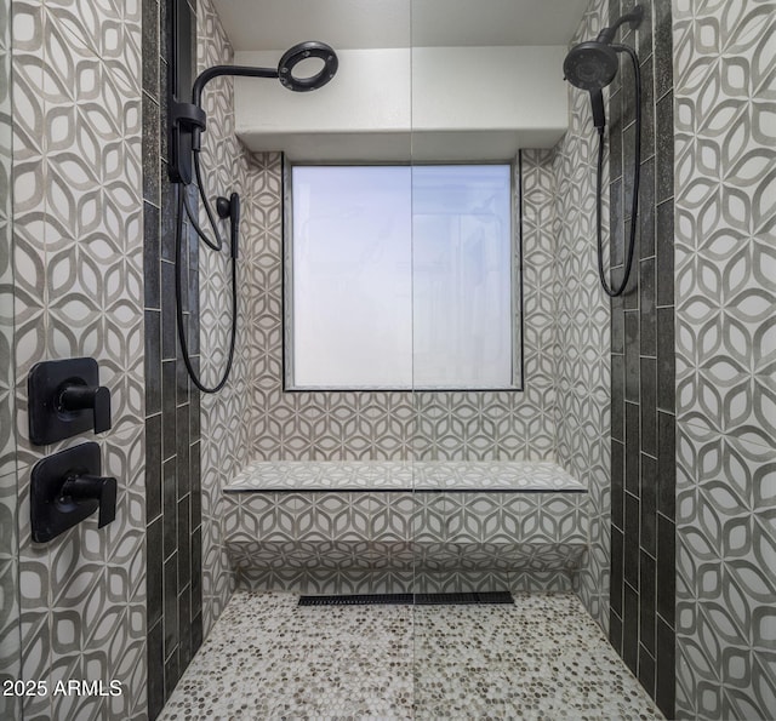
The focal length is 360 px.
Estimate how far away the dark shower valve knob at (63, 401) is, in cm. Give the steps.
Edges: (65, 359), (65, 440)
Real size: about 14.2 cm
Apparent size = 440 - 359 = 81 px
Distance from the camera = focal length * real size / apparent size = 360 * 14.2 / 81 = 63.1 cm
